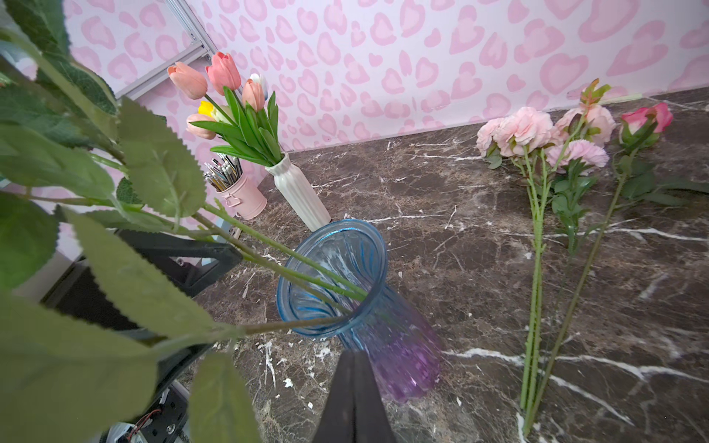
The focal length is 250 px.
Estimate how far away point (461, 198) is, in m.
0.48
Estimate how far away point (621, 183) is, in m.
0.36
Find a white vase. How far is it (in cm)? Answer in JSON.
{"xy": [294, 185], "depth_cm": 50.4}
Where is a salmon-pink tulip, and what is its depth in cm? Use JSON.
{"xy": [185, 77], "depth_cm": 32.3}
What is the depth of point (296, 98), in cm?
81.7
